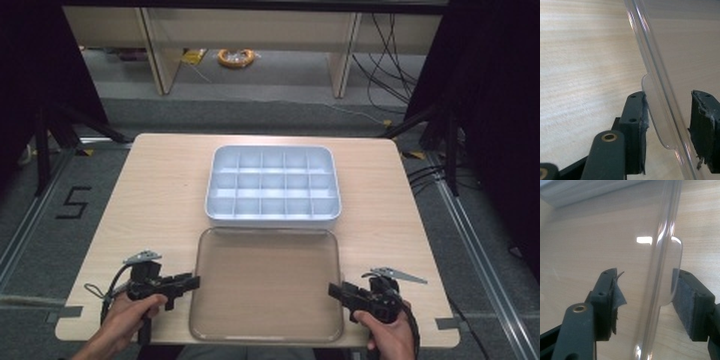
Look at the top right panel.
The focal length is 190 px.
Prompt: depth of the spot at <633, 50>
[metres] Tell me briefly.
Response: 0.15 meters from the camera.

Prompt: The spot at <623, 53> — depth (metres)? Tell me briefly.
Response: Looks like 0.15 meters.

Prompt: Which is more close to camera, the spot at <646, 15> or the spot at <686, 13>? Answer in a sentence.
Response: I'd say the spot at <646, 15>.

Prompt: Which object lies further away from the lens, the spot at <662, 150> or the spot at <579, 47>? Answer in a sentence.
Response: It's the spot at <579, 47>.

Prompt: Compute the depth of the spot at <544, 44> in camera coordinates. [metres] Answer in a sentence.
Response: It's roughly 0.13 meters from the lens.

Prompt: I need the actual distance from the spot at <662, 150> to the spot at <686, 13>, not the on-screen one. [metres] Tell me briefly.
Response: Around 0.17 meters.

